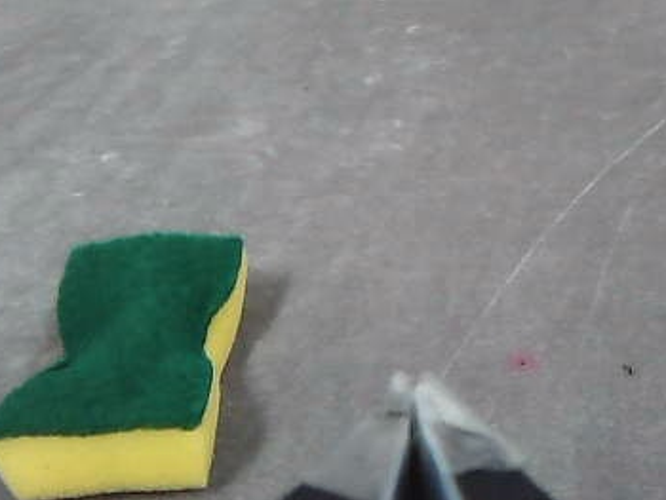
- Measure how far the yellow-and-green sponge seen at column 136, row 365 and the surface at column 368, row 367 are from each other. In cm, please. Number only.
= 8.3
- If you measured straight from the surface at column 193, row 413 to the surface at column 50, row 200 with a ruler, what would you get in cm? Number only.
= 22.1
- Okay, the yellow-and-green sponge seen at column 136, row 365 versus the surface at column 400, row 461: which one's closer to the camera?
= surface at column 400, row 461
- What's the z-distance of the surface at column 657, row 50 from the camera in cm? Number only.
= 51.1
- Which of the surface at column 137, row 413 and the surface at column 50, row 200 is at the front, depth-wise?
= surface at column 137, row 413
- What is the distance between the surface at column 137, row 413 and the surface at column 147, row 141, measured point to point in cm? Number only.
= 25.4
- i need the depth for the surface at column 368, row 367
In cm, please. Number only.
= 31.5
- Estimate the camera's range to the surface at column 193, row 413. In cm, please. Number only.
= 26.6
